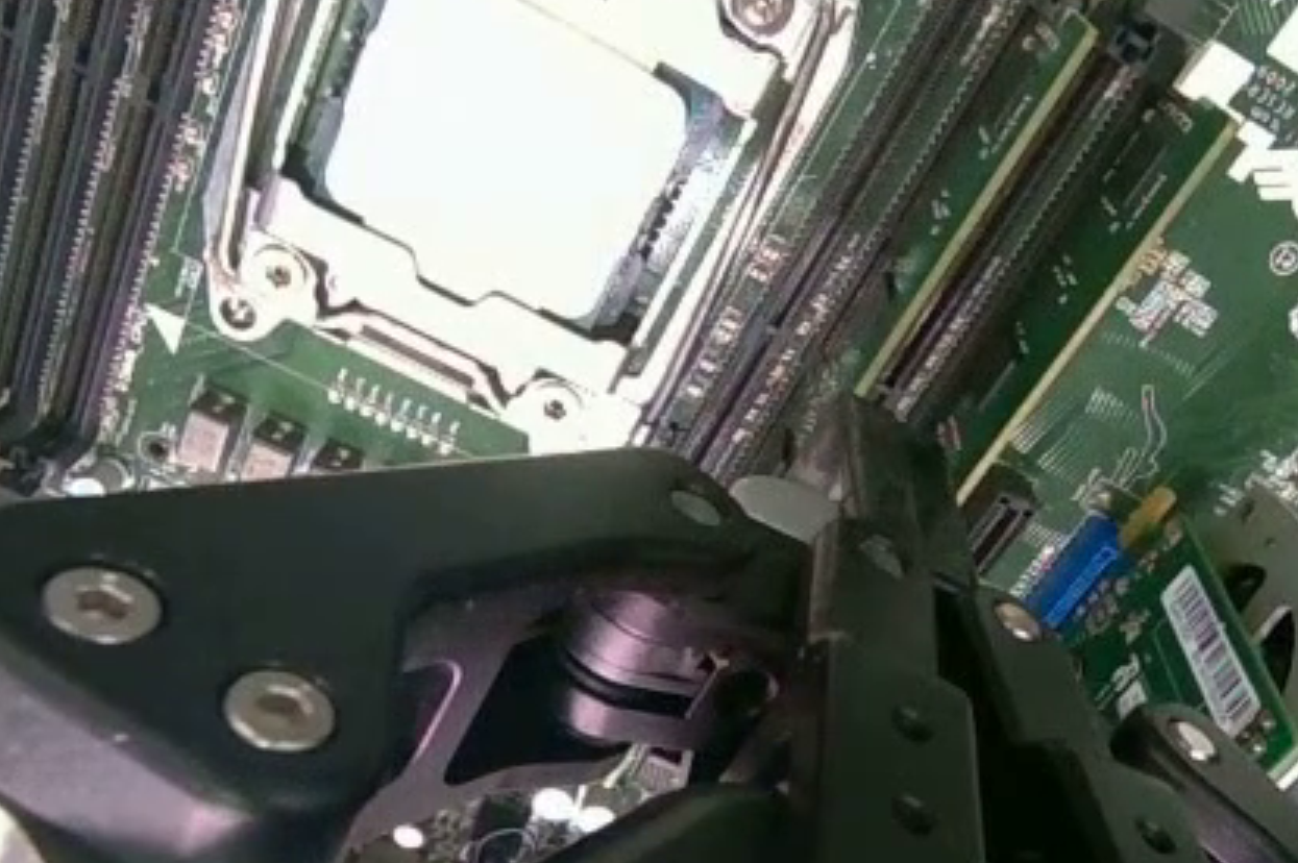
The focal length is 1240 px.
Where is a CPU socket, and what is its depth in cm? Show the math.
Position in the image: (558, 76)
Edges: (262, 54), (778, 193)
Apparent size = √((778 - 262)² + (193 - 54)²) = 534 px
True size ≈ 7.6 cm
Depth = focal length × true size / apparent size = 1240 × 7.6 / 534 = 17.6 cm
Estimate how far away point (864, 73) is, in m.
0.175
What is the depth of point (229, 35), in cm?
17.4
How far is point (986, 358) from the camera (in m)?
0.187
